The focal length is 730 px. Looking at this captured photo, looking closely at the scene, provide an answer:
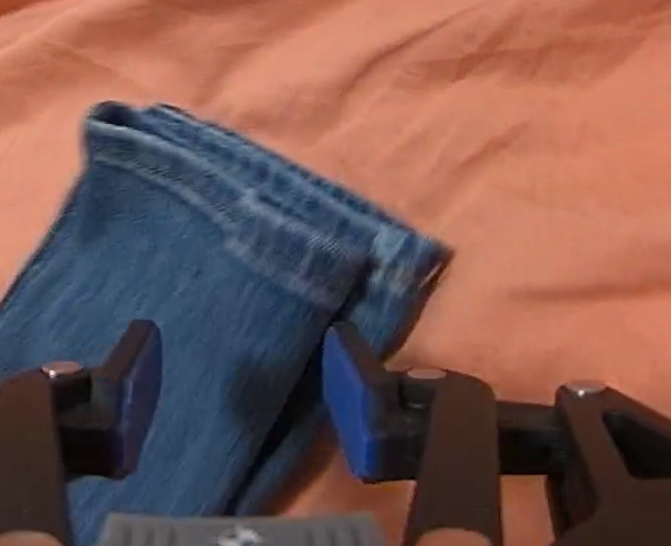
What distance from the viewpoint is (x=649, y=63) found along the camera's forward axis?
17.4cm

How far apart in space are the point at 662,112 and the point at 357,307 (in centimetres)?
9.5

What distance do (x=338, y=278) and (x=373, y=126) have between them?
0.178ft

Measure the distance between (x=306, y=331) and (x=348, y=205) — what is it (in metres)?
0.04

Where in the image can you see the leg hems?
[252,210]

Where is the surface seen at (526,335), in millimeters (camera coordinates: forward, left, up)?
(176, -47, -16)

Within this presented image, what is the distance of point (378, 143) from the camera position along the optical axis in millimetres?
219

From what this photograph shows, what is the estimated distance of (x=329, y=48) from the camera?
240 mm

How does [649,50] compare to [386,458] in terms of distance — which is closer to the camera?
[386,458]

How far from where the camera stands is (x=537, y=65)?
0.19m

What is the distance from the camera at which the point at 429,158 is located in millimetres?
207

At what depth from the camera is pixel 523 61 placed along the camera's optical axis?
0.643ft

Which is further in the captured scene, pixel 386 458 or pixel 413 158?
pixel 413 158

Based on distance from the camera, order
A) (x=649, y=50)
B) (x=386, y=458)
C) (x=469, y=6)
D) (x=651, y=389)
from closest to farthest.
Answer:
(x=386, y=458)
(x=651, y=389)
(x=649, y=50)
(x=469, y=6)

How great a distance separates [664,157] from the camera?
0.17 metres

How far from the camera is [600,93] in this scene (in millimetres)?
181

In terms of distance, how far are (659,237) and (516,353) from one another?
0.147ft

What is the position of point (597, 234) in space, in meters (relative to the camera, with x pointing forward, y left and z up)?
(0.172, -0.065, 0.008)
